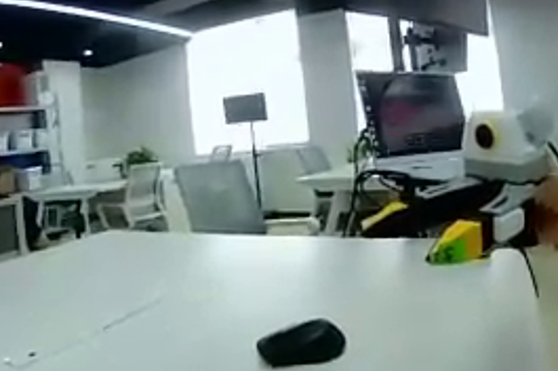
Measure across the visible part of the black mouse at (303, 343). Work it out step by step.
Actual size: about 9.6 cm
Endpoints: (257, 350), (344, 337)
Size in pixels = sqrt((344 - 257)^2 + (350 - 337)^2) = 88 px
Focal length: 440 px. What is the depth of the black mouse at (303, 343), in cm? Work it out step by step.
Distance = focal length * actual size / size in pixels = 440 * 9.6 / 88 = 48.0 cm
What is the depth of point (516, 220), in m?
0.306
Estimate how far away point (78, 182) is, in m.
4.469
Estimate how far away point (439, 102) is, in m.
1.081
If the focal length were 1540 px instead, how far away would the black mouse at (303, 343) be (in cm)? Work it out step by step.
Distance = focal length * actual size / size in pixels = 1540 * 9.6 / 88 = 168.0 cm
